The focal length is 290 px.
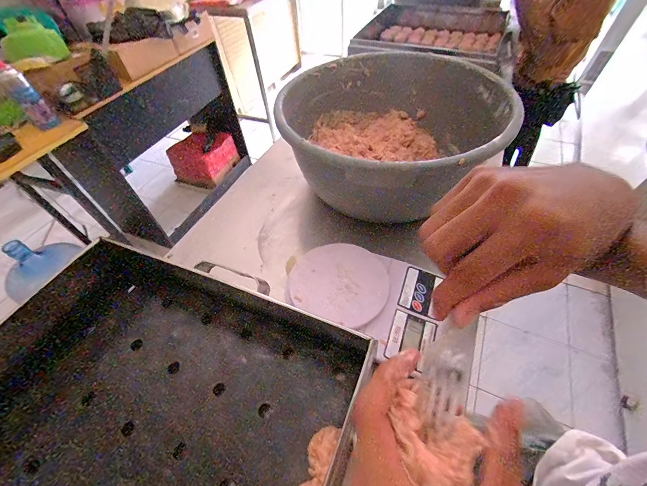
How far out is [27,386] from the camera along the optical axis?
0.342m

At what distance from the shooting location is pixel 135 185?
190.5 cm

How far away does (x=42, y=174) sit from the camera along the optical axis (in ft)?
3.428

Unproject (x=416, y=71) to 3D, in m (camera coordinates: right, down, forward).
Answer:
(0.194, -0.357, 0.603)

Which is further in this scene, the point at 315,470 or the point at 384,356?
the point at 384,356

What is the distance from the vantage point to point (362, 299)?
38.9cm

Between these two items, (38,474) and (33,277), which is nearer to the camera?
(38,474)

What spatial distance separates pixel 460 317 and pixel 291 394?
227 mm

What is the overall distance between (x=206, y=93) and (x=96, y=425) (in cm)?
159.0

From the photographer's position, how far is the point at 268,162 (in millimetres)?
657

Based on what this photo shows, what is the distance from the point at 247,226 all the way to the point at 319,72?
1.065 ft

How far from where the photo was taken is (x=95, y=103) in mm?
1044

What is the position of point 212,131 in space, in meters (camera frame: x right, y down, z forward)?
(-0.643, -0.649, 1.687)

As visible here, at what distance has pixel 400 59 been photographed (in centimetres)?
60.7

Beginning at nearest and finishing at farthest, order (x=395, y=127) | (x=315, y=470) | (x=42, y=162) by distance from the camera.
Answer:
(x=315, y=470) < (x=395, y=127) < (x=42, y=162)

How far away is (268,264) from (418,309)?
0.243 m

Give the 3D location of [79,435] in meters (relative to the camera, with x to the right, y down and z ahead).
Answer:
(-0.269, 0.213, 0.320)

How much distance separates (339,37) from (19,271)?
2504 millimetres

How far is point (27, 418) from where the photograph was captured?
0.328 m

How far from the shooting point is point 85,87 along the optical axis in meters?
1.009

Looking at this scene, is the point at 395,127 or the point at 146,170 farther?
the point at 146,170

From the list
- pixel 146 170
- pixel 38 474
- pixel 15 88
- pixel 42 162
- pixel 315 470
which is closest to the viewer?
pixel 315 470

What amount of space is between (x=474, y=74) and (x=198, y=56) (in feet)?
4.376
